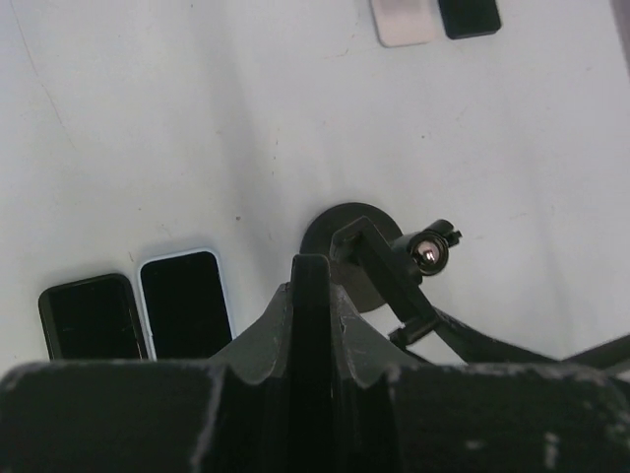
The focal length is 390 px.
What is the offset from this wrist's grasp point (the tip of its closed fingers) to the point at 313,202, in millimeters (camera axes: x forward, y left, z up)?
(249, 3, 56)

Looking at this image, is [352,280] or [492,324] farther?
[492,324]

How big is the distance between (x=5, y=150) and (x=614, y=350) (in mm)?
687

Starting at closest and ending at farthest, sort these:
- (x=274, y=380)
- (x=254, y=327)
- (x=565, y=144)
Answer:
(x=274, y=380)
(x=254, y=327)
(x=565, y=144)

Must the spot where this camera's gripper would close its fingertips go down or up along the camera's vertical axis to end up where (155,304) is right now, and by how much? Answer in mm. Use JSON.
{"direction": "down", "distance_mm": 41}

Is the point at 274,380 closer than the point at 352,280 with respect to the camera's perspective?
Yes

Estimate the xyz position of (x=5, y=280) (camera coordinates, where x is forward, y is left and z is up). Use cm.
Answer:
(33.7, 27.7, -3.6)

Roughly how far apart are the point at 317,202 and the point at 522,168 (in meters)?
0.251

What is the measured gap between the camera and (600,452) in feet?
0.098

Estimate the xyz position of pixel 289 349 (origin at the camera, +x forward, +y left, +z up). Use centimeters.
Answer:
(9.3, 0.7, -2.7)

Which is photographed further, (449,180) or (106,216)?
(449,180)

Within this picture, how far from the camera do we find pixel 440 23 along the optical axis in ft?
1.439

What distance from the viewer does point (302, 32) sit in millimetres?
405

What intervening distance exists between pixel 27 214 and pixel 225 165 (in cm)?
18.2

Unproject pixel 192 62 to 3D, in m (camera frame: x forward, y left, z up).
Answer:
(0.380, 0.125, 0.176)

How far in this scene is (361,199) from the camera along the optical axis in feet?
1.341

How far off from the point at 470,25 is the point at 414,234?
34.4cm

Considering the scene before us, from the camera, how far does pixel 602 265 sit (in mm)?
467

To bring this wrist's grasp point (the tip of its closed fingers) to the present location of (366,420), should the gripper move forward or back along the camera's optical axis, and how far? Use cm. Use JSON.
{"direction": "back", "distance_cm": 9.7}

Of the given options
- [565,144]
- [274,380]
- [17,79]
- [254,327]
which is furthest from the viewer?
[565,144]

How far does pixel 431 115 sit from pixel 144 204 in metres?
0.318

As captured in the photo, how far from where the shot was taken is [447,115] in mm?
435

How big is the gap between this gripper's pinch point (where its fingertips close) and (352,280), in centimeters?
24.8

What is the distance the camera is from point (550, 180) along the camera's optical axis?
45.8 cm

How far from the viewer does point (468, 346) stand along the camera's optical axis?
0.654 ft

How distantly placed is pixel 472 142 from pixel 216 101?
28.7 centimetres

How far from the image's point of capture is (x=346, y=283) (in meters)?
0.393
